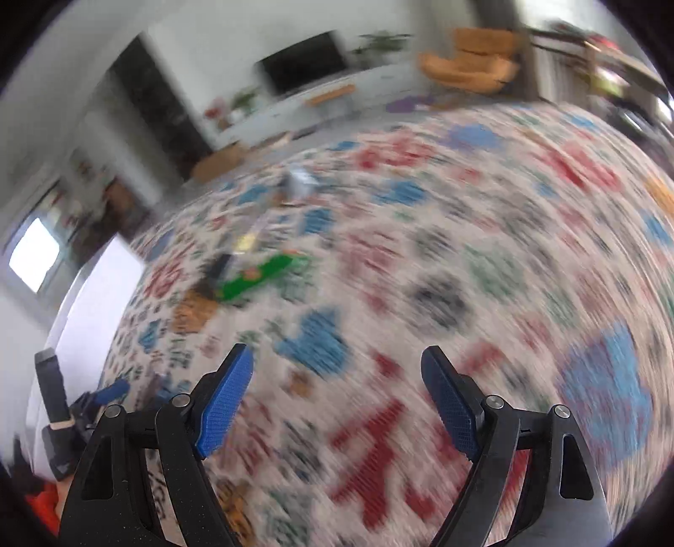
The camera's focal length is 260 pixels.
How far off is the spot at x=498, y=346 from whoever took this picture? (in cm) ~13.5 cm
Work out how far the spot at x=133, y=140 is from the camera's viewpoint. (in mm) ~2443 mm
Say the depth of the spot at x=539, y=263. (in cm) ~15.3 cm
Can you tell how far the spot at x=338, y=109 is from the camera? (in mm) ~2186 mm
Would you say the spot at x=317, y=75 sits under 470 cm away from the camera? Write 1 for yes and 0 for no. 1
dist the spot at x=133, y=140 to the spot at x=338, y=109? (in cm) ~288.8 cm
